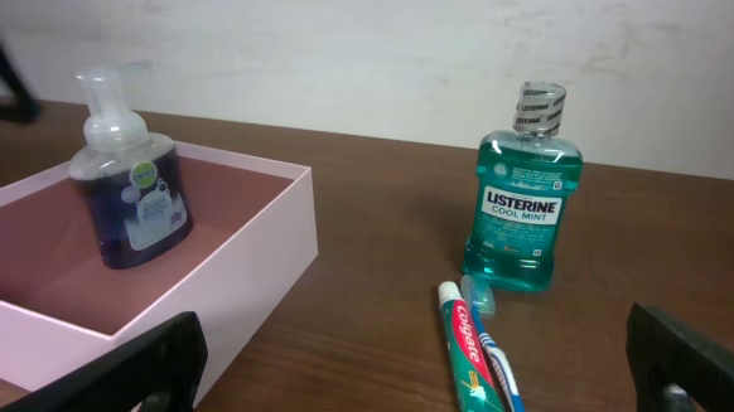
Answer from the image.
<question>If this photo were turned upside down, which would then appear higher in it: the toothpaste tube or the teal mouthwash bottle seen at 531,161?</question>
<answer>The toothpaste tube</answer>
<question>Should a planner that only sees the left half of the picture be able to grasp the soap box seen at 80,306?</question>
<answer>Yes</answer>
